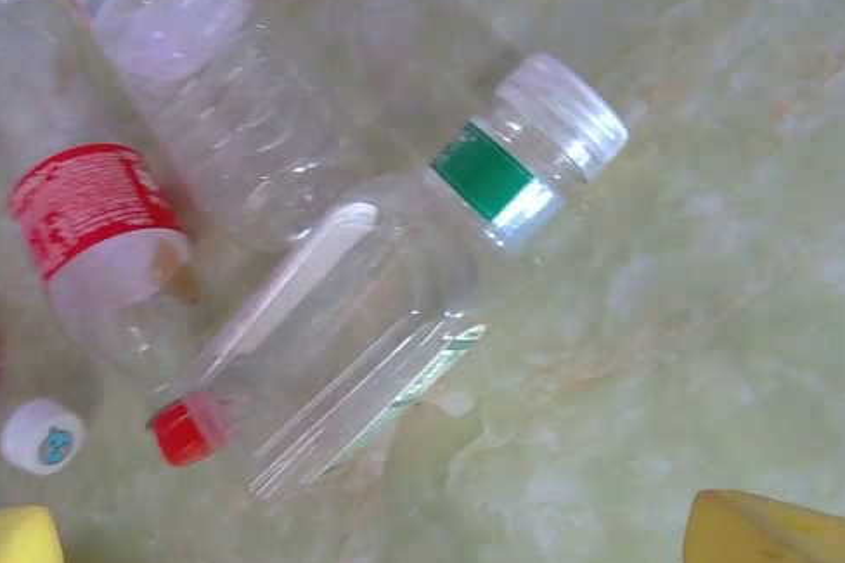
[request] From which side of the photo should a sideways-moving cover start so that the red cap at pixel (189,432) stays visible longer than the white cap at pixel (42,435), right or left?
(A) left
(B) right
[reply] (A)
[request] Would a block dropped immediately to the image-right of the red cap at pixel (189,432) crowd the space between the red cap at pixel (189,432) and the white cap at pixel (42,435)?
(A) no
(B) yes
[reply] (A)
